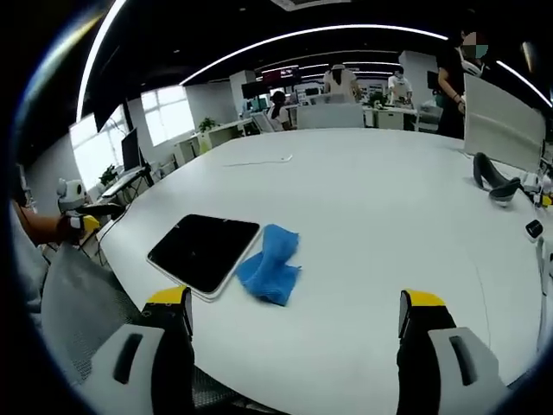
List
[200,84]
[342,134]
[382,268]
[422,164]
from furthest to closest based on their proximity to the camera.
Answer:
1. [200,84]
2. [342,134]
3. [422,164]
4. [382,268]

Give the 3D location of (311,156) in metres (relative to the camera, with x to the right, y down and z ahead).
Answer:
(0.086, -0.188, 0.603)

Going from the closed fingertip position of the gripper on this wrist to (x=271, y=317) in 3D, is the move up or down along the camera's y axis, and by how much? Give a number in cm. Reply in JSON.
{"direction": "down", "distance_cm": 6.8}

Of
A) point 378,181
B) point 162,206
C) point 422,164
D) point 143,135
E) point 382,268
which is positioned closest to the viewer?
point 382,268

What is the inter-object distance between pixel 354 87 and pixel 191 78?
4.859m

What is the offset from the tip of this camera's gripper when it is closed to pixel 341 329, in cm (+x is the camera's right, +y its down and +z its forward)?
(4.7, 7.1, 3.0)

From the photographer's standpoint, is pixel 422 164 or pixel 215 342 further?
pixel 422 164

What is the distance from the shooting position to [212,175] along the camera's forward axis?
2.047 feet

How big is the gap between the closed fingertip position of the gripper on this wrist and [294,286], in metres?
0.097

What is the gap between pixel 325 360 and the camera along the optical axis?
0.132m

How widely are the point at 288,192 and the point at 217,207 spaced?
0.567 ft

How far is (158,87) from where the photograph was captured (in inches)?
125.93

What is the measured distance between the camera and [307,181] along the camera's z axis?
441 mm

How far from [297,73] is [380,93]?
150.8cm

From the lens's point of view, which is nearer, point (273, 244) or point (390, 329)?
point (390, 329)

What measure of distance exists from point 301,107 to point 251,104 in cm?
325.1

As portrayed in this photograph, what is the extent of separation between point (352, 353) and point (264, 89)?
4098mm

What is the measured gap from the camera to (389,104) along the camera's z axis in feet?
8.149

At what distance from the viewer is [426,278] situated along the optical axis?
174mm

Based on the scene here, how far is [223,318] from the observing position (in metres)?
0.188

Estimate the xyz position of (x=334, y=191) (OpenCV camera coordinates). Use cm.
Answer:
(10.5, -4.2, 38.4)

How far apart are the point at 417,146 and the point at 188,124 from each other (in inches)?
218.84

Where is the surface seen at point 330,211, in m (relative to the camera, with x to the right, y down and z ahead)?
(0.081, 0.001, 0.330)

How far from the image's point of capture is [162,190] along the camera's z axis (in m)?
0.647

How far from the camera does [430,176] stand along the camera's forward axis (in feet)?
1.223

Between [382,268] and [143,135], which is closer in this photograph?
[382,268]

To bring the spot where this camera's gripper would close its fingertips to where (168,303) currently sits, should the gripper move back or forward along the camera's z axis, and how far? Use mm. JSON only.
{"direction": "back", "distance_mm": 54}
